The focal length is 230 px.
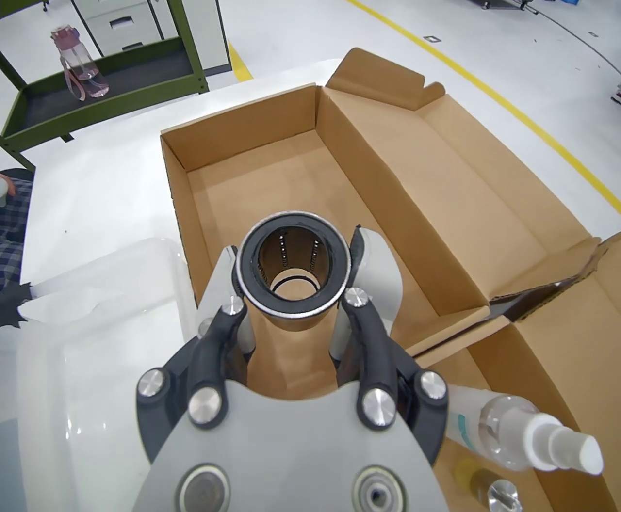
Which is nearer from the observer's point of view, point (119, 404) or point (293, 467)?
point (293, 467)

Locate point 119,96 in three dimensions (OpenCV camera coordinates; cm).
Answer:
(-54.0, -45.7, 66.1)

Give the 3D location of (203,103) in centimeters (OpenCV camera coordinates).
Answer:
(-17.1, -25.7, 40.2)

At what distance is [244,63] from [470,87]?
156.3 centimetres

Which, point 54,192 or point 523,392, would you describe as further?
point 54,192

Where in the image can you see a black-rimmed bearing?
(291,302)

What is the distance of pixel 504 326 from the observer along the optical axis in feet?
0.555

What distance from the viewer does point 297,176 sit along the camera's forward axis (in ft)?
1.039

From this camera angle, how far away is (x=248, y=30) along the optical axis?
1.824 meters

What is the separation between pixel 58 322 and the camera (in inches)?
8.12

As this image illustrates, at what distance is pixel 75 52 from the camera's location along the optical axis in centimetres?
63.5

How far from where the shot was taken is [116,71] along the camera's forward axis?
2.654ft

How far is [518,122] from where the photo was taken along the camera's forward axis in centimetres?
128.2

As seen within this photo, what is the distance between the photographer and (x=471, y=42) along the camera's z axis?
1.741m

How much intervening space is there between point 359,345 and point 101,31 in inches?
77.22

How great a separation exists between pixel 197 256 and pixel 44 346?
0.197 meters

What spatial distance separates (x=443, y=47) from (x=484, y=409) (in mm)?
2523

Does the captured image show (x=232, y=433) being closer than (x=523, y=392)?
Yes
